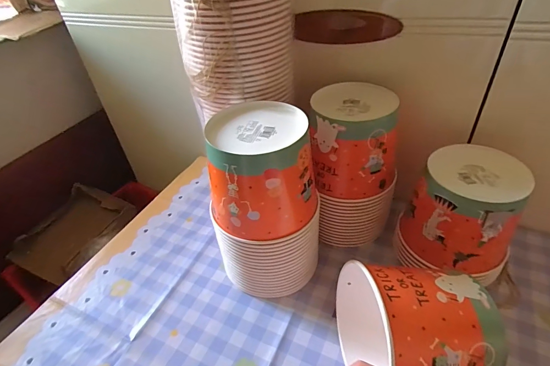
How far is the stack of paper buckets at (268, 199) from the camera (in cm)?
49.8
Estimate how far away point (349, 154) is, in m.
0.494
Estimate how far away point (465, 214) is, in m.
0.438
